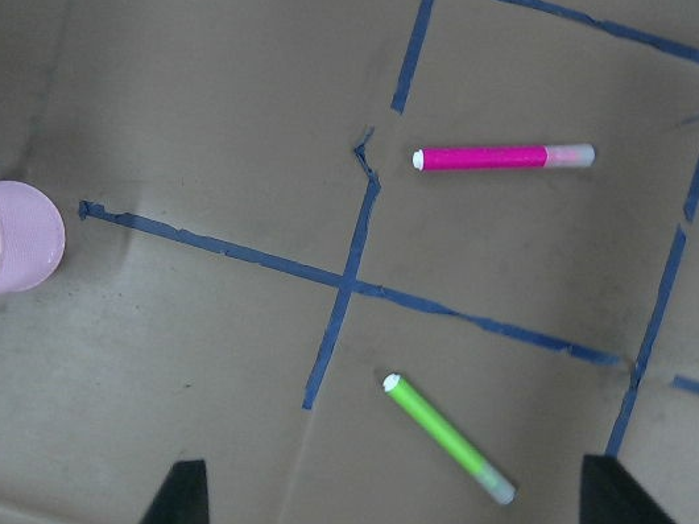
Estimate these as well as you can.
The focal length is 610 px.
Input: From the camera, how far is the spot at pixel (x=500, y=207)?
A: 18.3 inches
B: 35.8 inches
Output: A: 18.3 inches
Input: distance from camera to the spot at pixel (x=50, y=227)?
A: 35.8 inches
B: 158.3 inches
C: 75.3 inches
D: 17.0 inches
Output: D: 17.0 inches
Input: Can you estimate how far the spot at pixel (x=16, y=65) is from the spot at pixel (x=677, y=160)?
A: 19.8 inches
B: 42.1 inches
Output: A: 19.8 inches
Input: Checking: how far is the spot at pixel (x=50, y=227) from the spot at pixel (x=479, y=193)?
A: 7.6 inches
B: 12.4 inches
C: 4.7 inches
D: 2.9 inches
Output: B: 12.4 inches
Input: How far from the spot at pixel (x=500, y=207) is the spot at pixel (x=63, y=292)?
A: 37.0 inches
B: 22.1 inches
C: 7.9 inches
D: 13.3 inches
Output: D: 13.3 inches
